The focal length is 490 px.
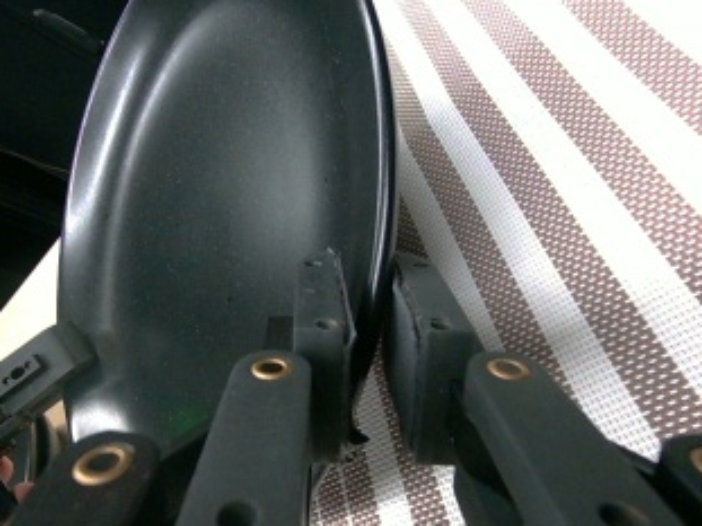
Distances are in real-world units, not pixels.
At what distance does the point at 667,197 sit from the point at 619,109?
1.29 inches

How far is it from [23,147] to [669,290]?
1.89 meters

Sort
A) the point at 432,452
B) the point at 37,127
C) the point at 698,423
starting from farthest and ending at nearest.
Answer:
the point at 37,127, the point at 698,423, the point at 432,452

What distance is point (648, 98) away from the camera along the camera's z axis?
0.465ft

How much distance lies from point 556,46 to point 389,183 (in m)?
0.12

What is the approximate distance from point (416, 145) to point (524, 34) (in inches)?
2.14

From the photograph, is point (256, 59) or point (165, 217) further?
point (165, 217)

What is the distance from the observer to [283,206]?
0.555 ft

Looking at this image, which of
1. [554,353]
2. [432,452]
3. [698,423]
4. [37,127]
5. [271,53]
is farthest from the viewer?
[37,127]

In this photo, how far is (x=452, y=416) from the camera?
77 mm

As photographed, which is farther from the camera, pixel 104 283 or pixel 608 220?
pixel 104 283

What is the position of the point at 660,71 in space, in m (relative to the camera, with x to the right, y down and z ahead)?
(0.087, -0.054, 0.143)

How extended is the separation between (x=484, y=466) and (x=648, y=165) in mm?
104

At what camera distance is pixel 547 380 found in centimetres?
6.8

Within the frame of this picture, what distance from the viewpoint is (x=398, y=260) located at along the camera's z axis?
0.326 ft

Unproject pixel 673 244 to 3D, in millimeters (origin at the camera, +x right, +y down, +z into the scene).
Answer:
(79, -4, 125)

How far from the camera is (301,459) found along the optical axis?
0.179 feet

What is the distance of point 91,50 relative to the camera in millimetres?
1580

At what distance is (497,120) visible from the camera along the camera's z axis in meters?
0.17

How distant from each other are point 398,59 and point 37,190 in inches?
70.09

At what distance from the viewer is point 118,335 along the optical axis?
8.55 inches

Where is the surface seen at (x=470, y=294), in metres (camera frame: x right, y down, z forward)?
(0.037, 0.010, 0.158)

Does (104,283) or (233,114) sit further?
(104,283)
